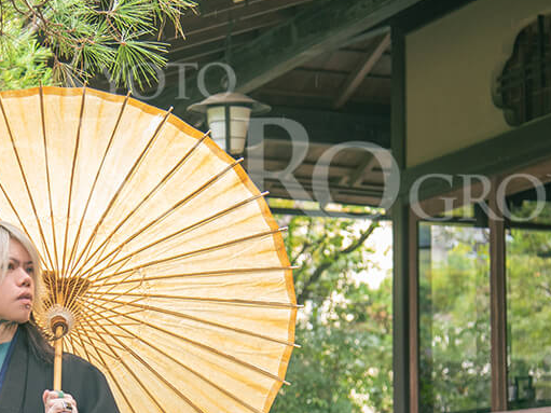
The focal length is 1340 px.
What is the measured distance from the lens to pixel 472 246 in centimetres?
931

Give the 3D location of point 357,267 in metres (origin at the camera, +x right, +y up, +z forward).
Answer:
(1.10, -0.83, 18.06)

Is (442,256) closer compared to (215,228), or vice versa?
(215,228)

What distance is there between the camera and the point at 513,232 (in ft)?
29.3

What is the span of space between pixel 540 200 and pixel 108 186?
5.64 meters

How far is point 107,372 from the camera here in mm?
3585

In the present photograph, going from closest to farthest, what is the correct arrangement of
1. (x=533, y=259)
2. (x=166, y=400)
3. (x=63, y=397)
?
(x=63, y=397)
(x=166, y=400)
(x=533, y=259)

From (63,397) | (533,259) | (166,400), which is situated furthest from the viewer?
(533,259)

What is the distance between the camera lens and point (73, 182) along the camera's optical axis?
11.4 feet

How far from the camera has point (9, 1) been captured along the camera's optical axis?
5631 millimetres

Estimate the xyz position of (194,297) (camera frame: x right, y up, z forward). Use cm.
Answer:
(-22, -24, 358)

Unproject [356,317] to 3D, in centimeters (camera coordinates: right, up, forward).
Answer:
(106, -146, 1762)

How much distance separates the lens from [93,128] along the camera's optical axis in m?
3.48

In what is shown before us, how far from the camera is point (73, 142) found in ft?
11.4

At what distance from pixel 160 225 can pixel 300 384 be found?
1305 cm

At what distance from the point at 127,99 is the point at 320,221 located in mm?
14580

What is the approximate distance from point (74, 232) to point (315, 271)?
1432cm

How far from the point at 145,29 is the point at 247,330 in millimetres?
2178

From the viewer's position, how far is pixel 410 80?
9836 mm

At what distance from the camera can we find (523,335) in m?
8.79

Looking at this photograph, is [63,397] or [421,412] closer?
[63,397]

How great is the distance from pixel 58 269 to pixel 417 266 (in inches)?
252
